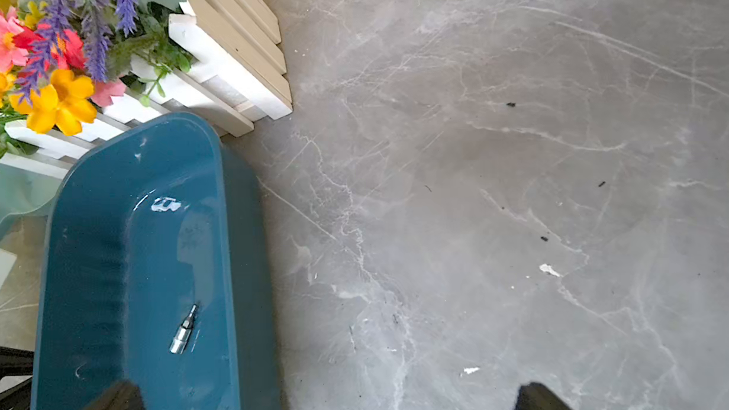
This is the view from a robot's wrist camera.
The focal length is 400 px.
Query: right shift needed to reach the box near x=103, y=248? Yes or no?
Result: no
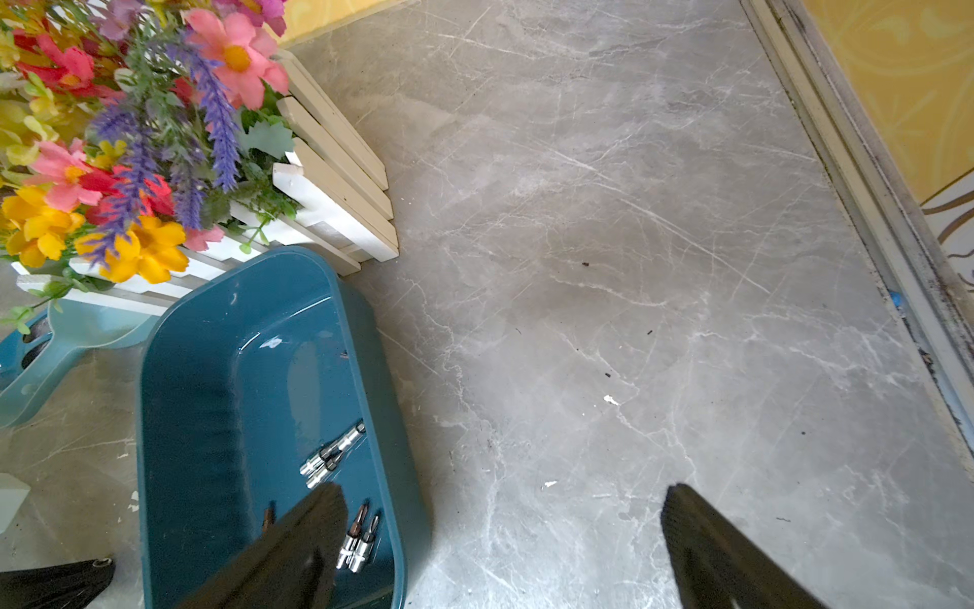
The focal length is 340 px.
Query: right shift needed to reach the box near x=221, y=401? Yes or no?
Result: no
